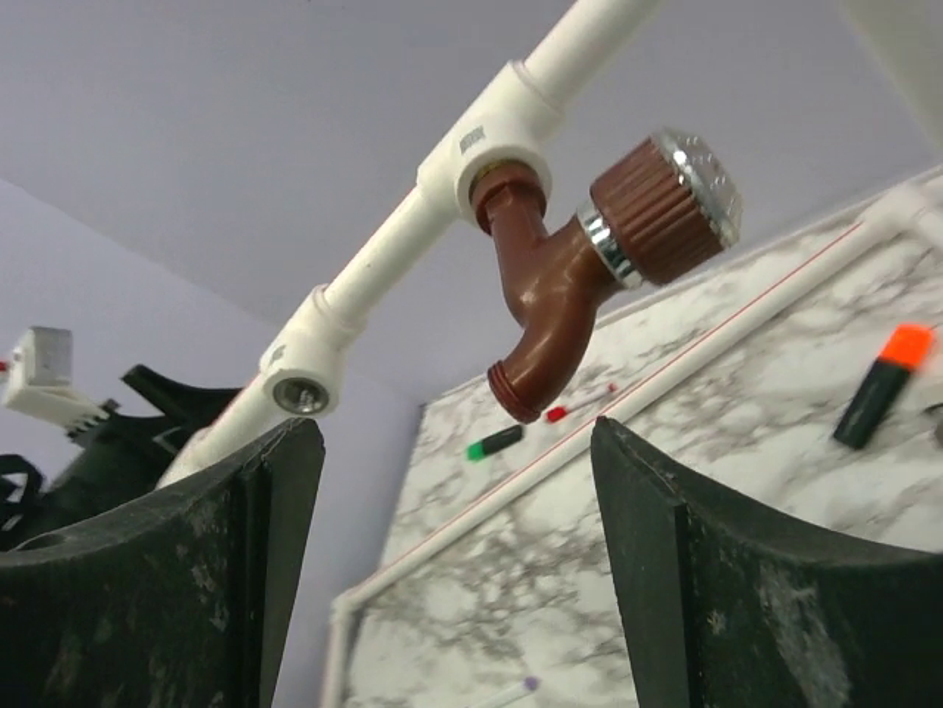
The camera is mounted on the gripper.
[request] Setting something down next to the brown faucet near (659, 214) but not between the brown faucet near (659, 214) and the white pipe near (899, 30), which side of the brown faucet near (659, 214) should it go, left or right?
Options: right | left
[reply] left
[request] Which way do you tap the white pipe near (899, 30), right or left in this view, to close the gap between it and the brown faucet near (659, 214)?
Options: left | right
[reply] left
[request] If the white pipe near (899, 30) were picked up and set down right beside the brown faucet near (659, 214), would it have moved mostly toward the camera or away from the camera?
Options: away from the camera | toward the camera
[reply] toward the camera
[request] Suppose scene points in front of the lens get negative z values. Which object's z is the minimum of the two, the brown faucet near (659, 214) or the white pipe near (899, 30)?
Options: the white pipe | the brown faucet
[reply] the white pipe
